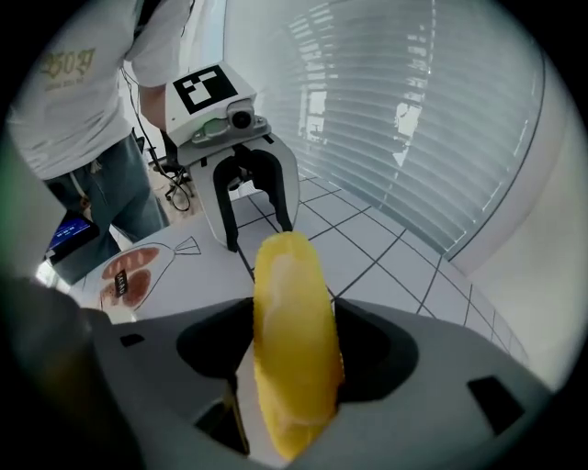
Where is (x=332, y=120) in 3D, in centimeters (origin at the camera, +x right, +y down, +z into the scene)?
(7.8, -23.2, 23.5)

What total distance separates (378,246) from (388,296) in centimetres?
6.4

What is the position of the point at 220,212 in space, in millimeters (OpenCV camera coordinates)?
(-66, -19, 116)

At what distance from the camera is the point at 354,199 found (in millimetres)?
230

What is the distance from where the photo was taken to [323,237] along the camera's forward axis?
0.545ft

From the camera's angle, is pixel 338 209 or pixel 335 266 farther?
pixel 338 209

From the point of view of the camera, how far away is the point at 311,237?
6.52 inches

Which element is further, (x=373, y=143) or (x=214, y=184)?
(x=373, y=143)

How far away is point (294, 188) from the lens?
13.6 cm

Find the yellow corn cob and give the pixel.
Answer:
[292,340]

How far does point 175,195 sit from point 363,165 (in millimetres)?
1961

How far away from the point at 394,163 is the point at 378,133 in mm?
58

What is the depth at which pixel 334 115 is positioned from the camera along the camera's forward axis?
8.79 inches

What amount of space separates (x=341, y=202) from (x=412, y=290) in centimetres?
16.2

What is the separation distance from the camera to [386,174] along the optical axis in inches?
7.88

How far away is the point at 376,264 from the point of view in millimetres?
138

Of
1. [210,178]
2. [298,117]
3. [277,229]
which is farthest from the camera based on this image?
[298,117]

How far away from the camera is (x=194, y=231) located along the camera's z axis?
167 mm
